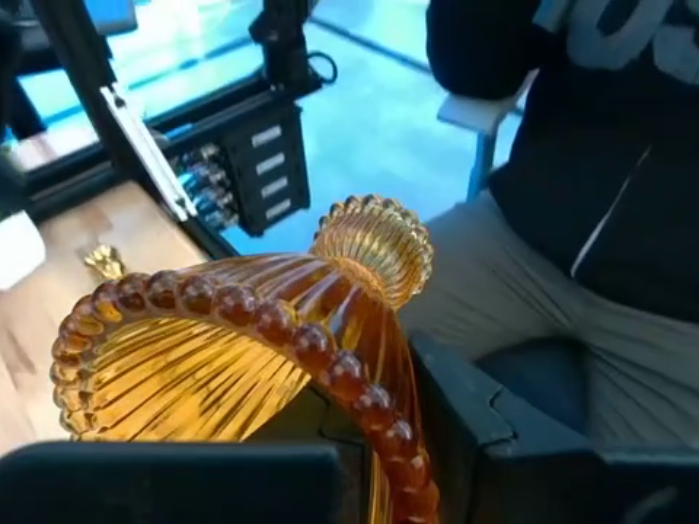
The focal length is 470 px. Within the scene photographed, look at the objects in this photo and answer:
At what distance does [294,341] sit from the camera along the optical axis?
7.0 centimetres

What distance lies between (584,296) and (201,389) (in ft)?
2.103

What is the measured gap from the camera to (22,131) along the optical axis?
605mm

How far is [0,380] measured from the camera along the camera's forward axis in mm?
384

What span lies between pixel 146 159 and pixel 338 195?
1306mm

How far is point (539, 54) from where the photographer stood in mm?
653

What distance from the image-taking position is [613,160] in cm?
55.4

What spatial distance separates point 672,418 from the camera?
0.534 m

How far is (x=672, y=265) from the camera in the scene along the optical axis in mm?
553

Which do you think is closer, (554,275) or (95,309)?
(95,309)

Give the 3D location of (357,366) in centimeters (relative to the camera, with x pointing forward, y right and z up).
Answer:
(7.2, 0.1, -1.6)

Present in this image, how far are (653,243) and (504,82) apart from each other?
306mm

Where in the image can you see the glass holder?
(252, 350)

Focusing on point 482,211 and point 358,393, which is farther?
point 482,211

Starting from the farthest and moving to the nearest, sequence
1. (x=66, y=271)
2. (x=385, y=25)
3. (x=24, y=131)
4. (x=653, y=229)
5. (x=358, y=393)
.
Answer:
(x=385, y=25)
(x=24, y=131)
(x=653, y=229)
(x=66, y=271)
(x=358, y=393)

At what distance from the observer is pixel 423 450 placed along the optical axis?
75mm

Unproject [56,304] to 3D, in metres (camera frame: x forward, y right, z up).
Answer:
(0.434, -0.275, -0.040)

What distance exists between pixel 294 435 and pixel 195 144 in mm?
584
